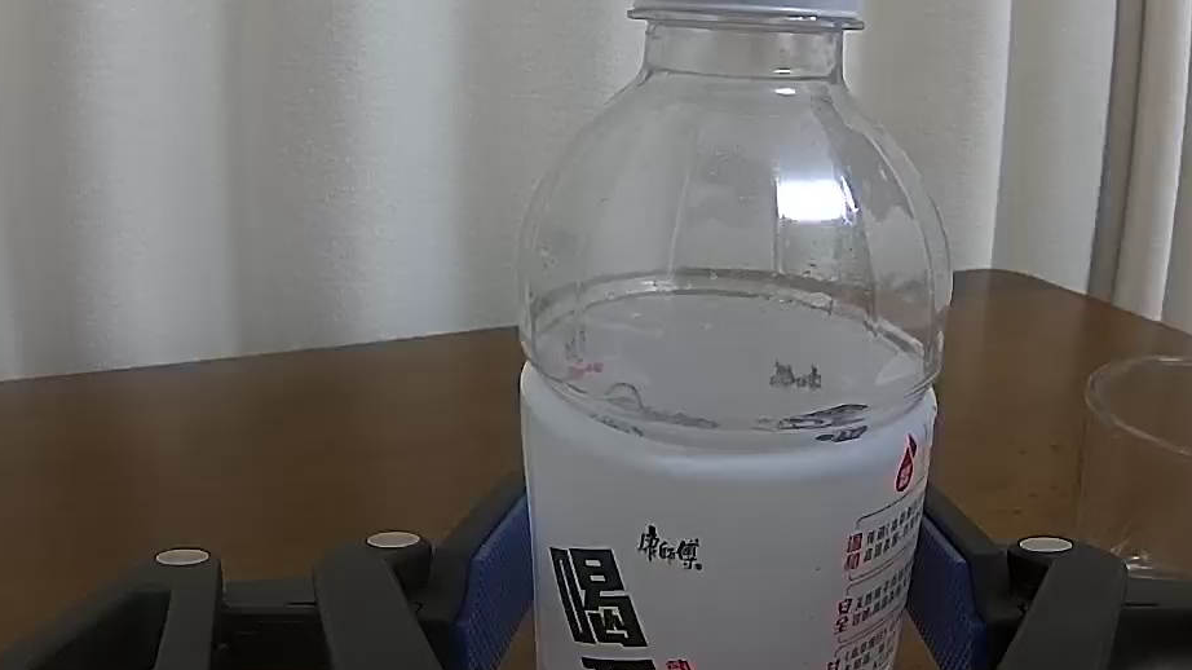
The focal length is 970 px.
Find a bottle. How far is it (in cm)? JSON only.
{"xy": [727, 405], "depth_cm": 10.6}
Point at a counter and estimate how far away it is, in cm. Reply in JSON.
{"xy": [136, 466], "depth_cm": 33.6}
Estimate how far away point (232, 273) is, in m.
0.470
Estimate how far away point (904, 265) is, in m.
0.111
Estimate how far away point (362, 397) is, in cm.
42.3
